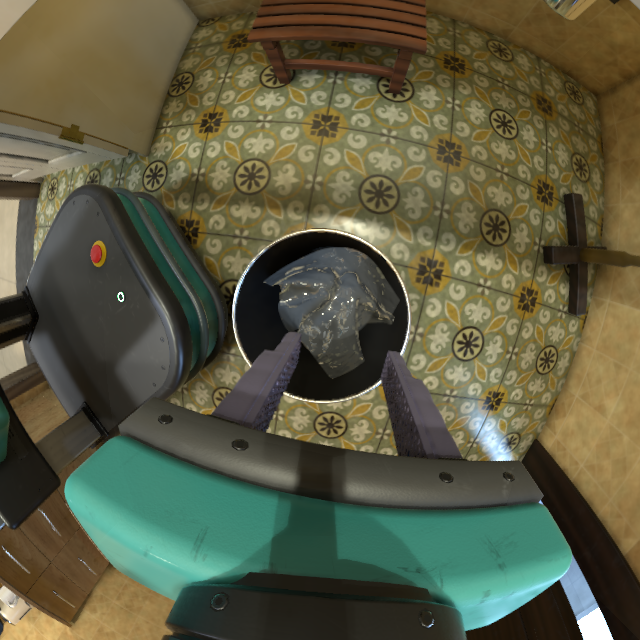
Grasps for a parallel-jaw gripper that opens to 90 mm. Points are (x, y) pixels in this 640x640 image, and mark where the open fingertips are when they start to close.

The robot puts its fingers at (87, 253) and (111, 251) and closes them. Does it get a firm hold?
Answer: Yes

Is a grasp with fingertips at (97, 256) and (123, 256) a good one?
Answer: No

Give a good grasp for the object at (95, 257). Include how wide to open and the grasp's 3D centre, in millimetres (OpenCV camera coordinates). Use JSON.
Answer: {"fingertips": [[87, 252], [111, 253]], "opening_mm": 73, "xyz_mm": [-395, -119, 370]}

